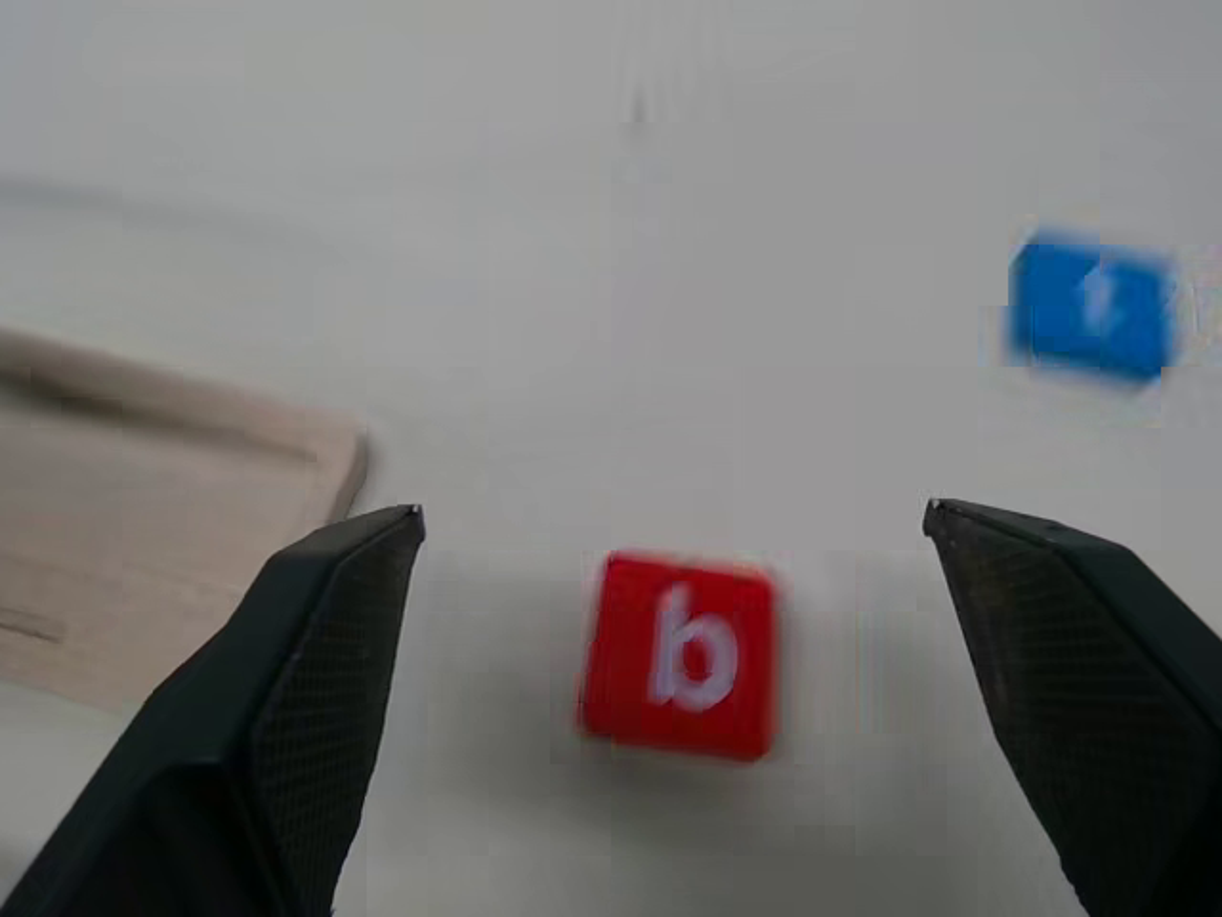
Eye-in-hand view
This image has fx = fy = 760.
Query: Horizontally in the camera view, the space between the red block at 680,669 and the blue block at 1089,304 lies on which side of the blue block at 1089,304, left or right?
Result: Left
Query: Suppose a pointer is wrongly resting on the blue block at 1089,304 instead of the red block at 680,669. To fix it, should it slide left or right in the picture?
Result: Left
Query: Zoomed in at the bottom of this image and scrolling up, which of the red block at 680,669 or the blue block at 1089,304 comes into view first?
Result: The red block
